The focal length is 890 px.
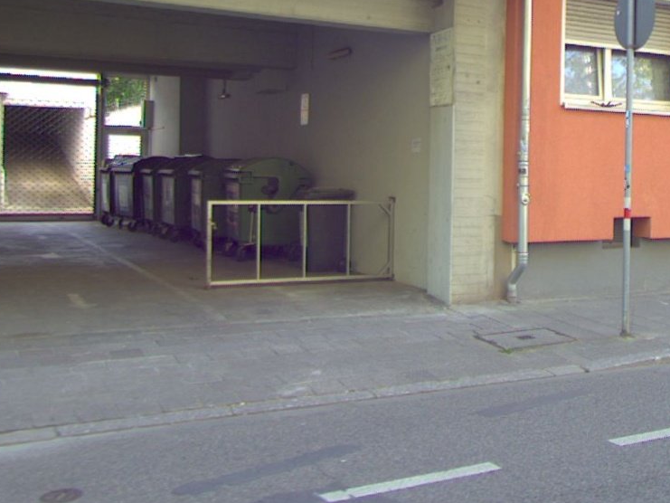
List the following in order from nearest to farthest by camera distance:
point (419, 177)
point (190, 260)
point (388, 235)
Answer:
1. point (419, 177)
2. point (388, 235)
3. point (190, 260)

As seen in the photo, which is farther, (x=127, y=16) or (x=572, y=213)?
(x=127, y=16)

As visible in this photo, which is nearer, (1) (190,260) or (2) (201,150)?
(1) (190,260)

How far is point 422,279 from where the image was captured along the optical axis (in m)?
9.87

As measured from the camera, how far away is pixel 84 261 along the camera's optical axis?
1206cm

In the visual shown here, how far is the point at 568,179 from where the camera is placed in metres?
9.70

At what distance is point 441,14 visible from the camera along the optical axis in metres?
9.29

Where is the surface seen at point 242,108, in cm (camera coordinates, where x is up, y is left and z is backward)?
(249, 164, -1627)

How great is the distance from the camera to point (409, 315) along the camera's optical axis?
8.67 m

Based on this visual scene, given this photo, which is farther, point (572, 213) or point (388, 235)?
point (388, 235)

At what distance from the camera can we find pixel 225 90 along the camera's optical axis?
17.3m

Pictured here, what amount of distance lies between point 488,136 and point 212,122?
9.77 metres

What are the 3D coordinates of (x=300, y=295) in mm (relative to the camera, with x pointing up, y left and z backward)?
(-424, 328, -9315)

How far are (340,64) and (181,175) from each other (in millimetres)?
4669

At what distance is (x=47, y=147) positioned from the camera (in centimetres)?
3583

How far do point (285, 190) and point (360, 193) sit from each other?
1558 millimetres

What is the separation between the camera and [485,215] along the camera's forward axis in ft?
31.2

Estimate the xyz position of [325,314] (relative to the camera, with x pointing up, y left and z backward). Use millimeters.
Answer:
(-567, 65, -8682)

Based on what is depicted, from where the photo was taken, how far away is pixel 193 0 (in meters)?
8.61

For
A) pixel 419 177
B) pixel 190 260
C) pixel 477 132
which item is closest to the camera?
pixel 477 132

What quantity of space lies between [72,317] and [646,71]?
726 cm

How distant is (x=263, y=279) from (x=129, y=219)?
8.34m

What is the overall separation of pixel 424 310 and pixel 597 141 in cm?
283
